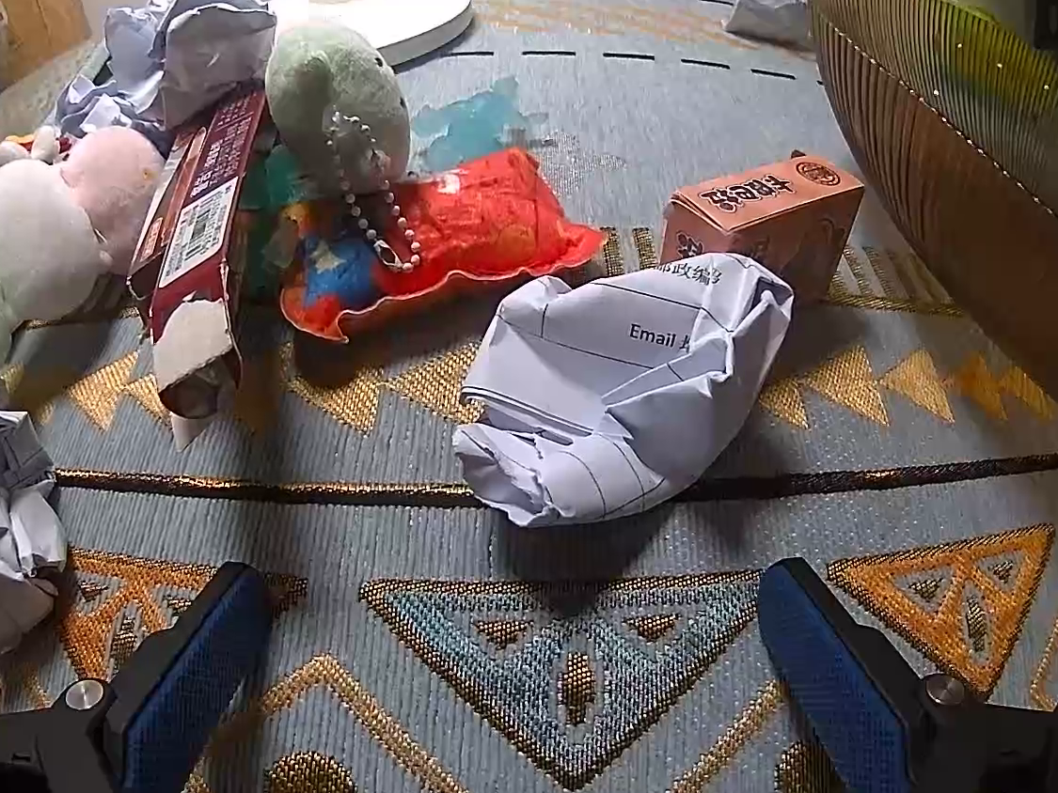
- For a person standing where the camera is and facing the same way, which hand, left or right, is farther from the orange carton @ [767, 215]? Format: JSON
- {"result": "left"}
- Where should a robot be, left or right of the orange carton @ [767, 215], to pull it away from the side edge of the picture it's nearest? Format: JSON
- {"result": "left"}
